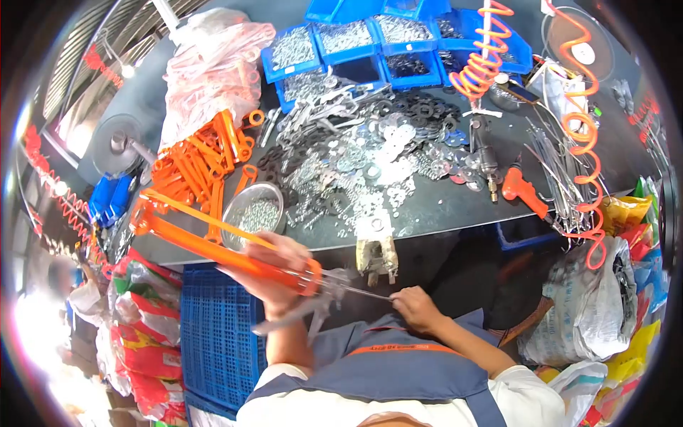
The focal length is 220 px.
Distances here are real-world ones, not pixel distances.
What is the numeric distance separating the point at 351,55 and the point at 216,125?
1.773ft

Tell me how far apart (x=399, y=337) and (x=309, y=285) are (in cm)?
24.6

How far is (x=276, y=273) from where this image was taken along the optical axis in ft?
0.902

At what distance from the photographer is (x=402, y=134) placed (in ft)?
1.769

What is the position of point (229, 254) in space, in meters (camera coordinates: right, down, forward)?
(-0.143, 0.041, 0.244)

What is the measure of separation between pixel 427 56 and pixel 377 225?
70.0 centimetres

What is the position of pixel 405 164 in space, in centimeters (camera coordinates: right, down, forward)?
(15.4, -14.4, 52.2)

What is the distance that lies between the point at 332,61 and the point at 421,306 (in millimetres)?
762

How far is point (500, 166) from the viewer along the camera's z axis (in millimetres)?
452

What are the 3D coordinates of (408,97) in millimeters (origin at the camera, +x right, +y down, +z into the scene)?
(231, -447, 668)

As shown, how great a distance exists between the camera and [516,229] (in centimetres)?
68.0

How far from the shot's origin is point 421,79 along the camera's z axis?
2.160 ft

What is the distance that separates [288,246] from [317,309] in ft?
0.443

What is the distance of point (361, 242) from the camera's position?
0.444 meters

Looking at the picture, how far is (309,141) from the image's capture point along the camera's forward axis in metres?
0.636

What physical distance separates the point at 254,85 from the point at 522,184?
95.5 centimetres

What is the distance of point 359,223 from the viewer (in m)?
0.492

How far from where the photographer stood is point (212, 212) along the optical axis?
58.3 cm
